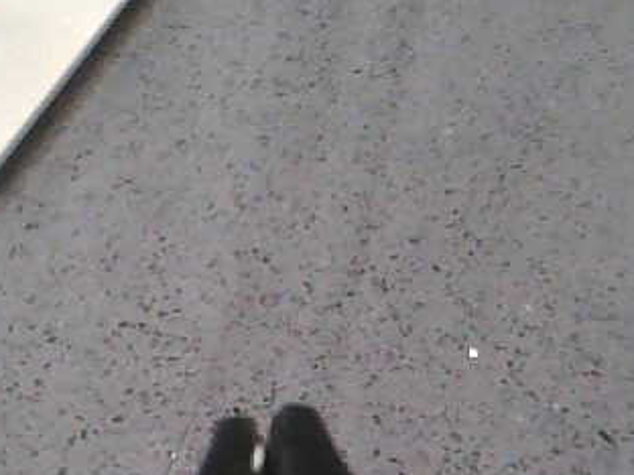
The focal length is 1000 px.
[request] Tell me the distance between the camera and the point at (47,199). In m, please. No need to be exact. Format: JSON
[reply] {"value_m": 0.34}
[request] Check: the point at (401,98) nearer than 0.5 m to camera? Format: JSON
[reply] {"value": true}
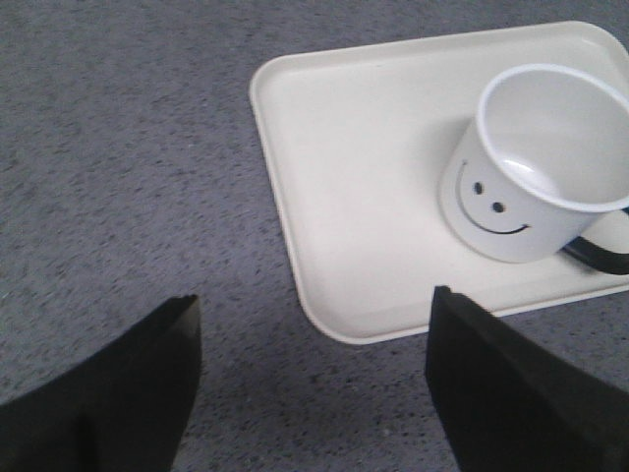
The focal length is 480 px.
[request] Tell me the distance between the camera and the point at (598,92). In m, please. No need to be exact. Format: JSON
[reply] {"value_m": 0.27}
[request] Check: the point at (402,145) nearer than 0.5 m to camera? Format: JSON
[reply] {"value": true}
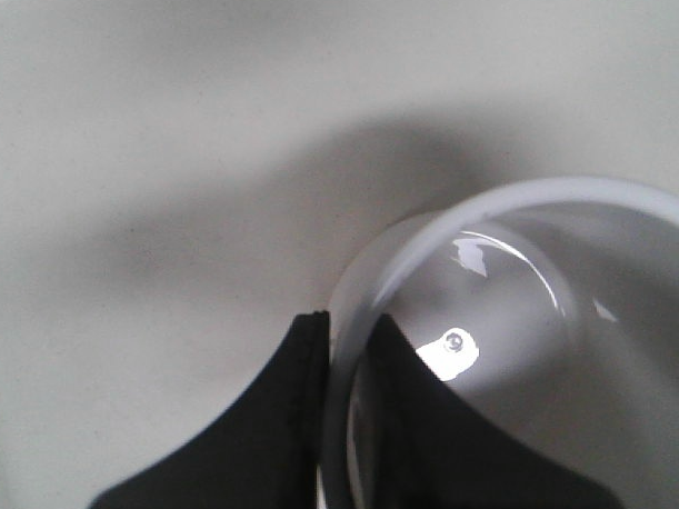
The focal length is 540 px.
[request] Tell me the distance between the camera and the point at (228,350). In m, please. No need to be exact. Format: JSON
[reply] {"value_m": 0.18}
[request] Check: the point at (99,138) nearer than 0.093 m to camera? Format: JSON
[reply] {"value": false}
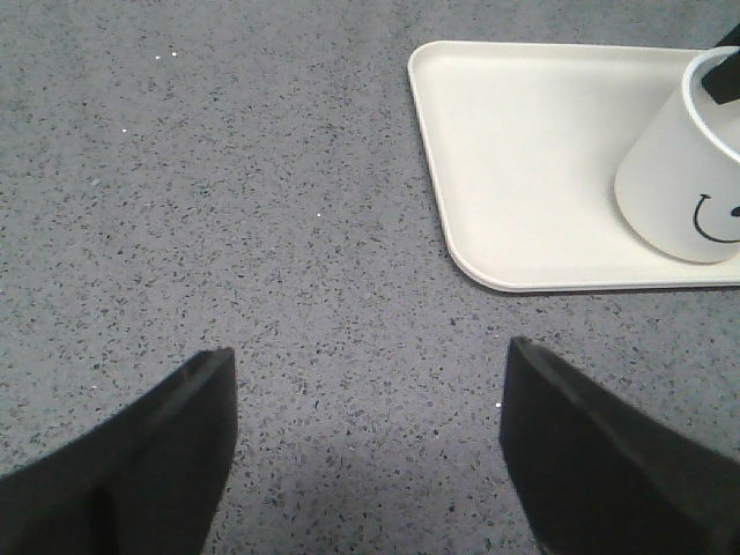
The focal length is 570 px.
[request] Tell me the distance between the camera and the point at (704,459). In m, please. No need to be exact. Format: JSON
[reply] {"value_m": 0.07}
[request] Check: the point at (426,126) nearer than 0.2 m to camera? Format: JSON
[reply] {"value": false}
